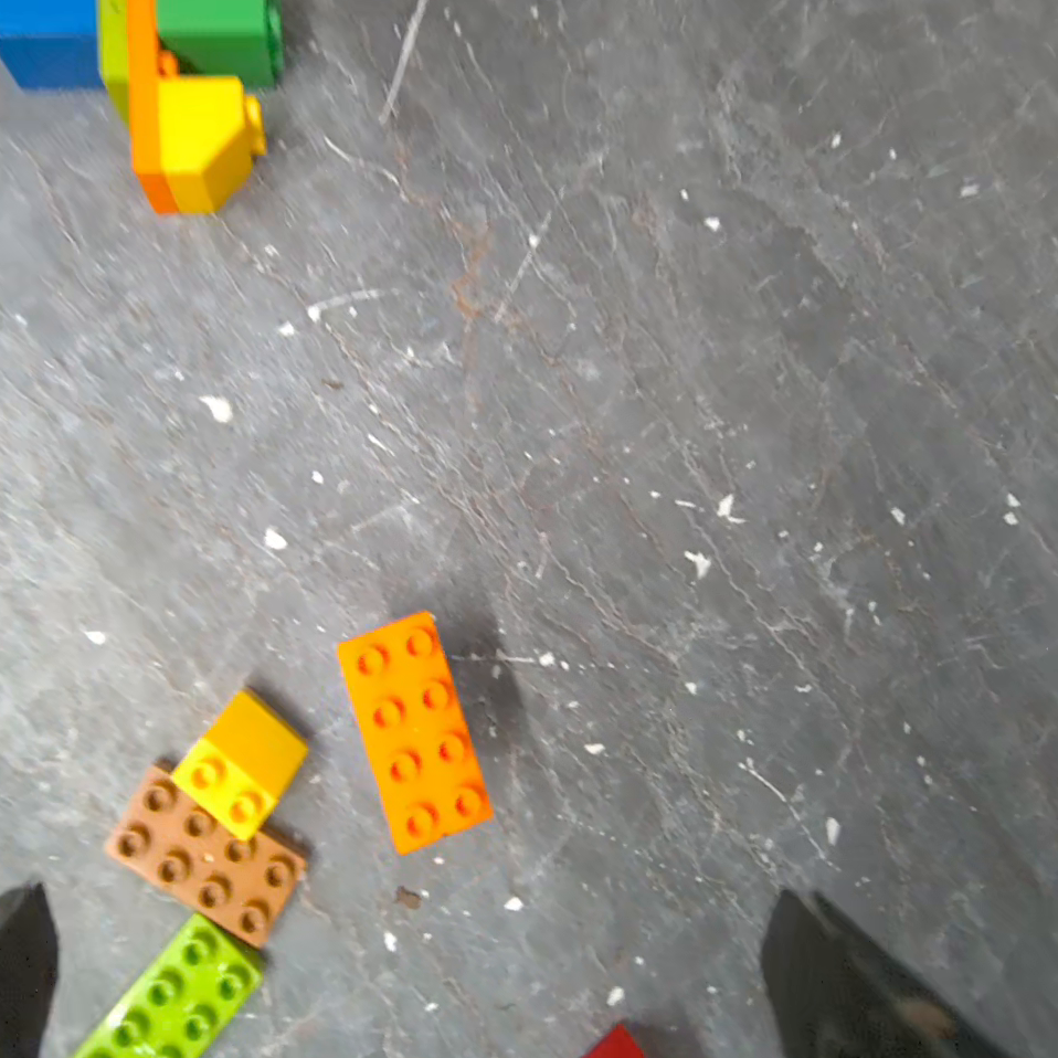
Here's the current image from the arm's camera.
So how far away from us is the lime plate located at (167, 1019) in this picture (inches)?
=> 10.0 in
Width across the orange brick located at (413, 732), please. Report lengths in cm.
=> 3.3 cm
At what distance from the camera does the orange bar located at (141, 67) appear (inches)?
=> 10.1 in
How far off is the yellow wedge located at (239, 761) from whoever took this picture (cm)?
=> 24.6 cm
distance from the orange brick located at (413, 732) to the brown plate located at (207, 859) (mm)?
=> 89 mm
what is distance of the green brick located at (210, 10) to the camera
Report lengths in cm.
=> 26.1 cm
